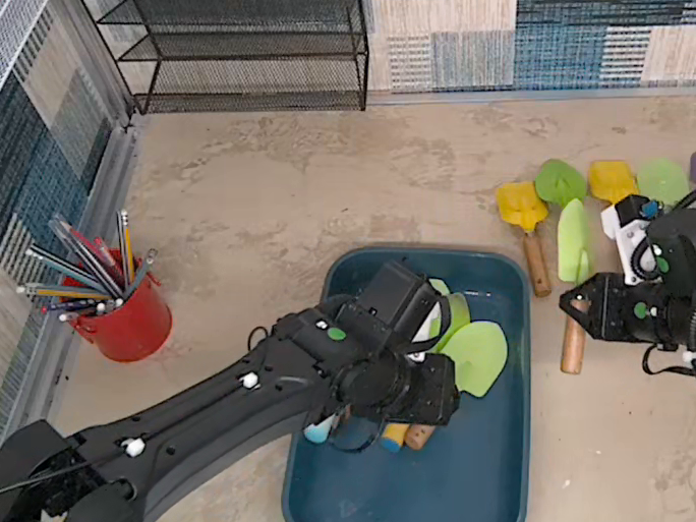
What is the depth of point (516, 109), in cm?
121.6
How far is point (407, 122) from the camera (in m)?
1.206
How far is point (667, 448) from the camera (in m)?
0.876
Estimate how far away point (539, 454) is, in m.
0.886
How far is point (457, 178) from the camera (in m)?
1.134
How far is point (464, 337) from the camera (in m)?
0.961
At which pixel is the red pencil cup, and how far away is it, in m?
(139, 327), 0.973 m
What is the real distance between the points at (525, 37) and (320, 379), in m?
0.743
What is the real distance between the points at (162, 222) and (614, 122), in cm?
68.5
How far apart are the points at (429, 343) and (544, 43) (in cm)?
62.1
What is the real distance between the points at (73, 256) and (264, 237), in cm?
24.9
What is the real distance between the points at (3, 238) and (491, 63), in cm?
71.9
